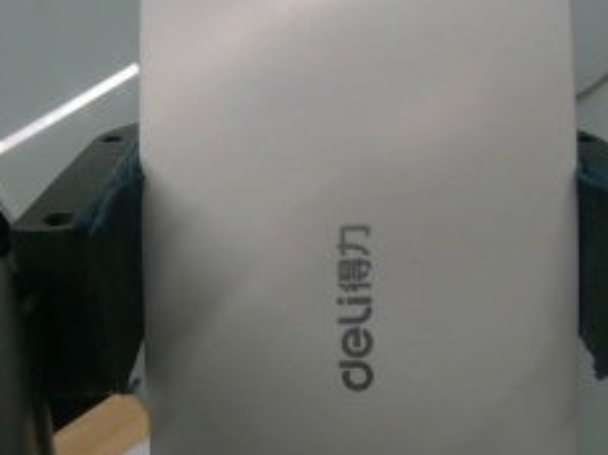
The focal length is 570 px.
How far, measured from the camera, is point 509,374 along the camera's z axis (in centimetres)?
9.4

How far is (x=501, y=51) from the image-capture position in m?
0.09

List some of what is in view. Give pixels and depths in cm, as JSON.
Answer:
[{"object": "white eraser", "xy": [361, 211], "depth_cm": 9.4}]

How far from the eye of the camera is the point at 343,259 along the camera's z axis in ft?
0.31

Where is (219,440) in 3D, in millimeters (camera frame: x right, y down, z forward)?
(-14, 35, 96)

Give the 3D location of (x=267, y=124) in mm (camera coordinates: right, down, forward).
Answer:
(-6, -17, 94)

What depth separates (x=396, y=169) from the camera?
0.307ft

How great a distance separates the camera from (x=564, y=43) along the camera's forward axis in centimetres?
9.3

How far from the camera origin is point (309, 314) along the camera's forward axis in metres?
0.09

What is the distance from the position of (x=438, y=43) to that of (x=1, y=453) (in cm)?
8.2

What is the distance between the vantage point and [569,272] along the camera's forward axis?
9.4 cm

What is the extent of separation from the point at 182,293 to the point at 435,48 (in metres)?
0.06

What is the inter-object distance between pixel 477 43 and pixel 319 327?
5.4 cm

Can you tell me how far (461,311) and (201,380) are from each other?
0.145 ft

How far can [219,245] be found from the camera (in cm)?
9.4
